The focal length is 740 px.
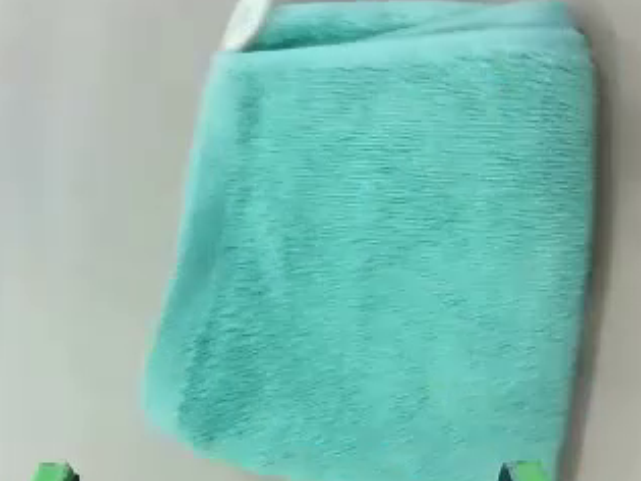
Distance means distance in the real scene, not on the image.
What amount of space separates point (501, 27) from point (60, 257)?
326 mm

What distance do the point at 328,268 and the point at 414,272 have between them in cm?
4.1

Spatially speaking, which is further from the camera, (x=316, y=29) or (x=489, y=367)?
(x=316, y=29)

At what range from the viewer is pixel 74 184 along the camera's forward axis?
436 mm

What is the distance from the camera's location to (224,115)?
0.316 metres

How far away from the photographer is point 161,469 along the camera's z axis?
39.4cm

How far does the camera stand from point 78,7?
1.386 ft

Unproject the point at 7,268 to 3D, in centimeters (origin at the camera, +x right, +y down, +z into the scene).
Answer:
(-23.3, 1.9, 51.6)

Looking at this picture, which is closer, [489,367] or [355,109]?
[489,367]

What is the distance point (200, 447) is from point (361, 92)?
171 mm

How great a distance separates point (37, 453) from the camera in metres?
0.509

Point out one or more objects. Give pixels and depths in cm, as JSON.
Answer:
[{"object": "towel", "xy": [383, 257], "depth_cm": 27.2}]

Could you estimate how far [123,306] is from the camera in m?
0.407

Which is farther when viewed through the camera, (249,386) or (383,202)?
(249,386)

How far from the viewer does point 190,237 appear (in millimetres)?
323

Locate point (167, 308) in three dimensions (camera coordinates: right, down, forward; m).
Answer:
(-0.069, 0.031, 0.329)

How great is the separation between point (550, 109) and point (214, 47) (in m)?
0.178

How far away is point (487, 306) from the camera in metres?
0.243
